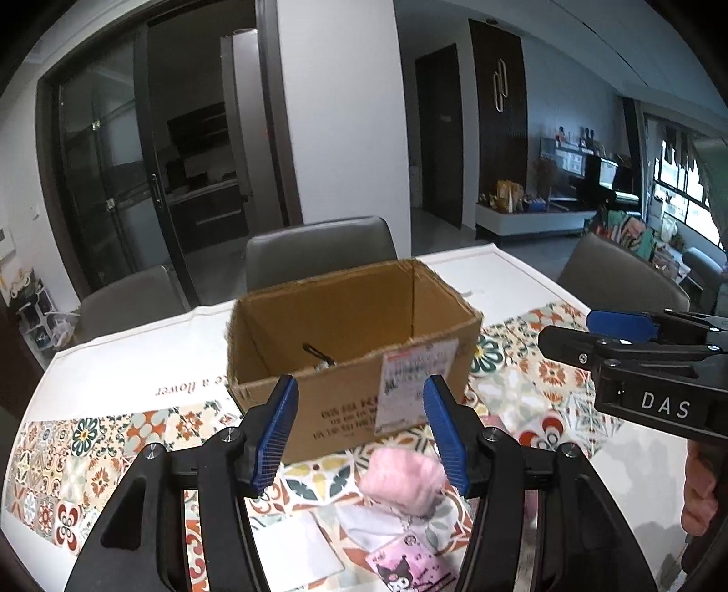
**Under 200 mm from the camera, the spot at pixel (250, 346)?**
No.

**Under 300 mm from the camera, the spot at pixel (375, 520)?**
Yes.

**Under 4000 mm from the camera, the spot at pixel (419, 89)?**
Yes.

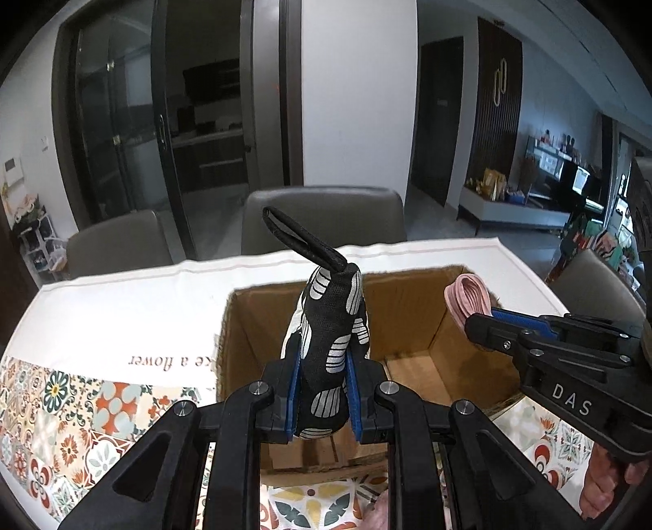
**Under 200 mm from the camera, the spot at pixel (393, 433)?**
Yes.

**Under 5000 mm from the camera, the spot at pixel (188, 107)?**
Yes.

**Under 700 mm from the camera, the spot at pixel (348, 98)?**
No.

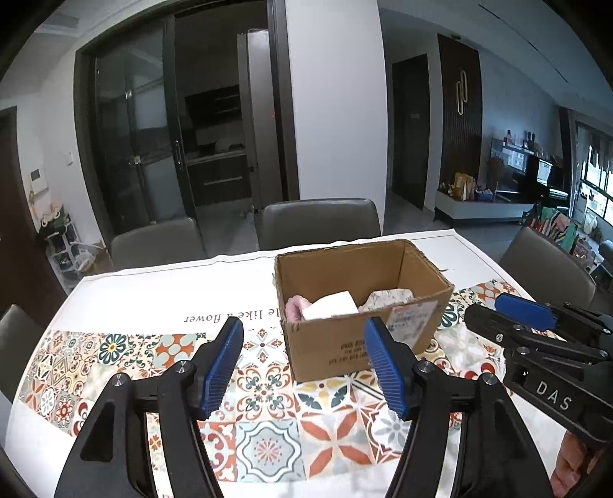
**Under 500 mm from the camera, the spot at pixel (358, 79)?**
No.

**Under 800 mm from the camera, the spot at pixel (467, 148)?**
No.

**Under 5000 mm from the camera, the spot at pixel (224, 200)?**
Yes.

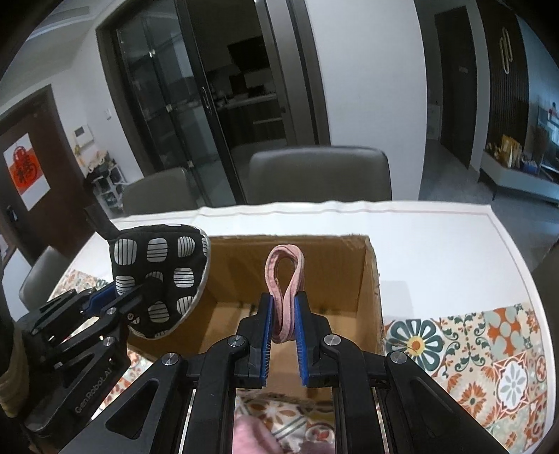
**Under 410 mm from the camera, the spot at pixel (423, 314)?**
Yes.

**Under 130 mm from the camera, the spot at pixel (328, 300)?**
No.

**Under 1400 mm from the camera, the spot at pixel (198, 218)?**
Yes.

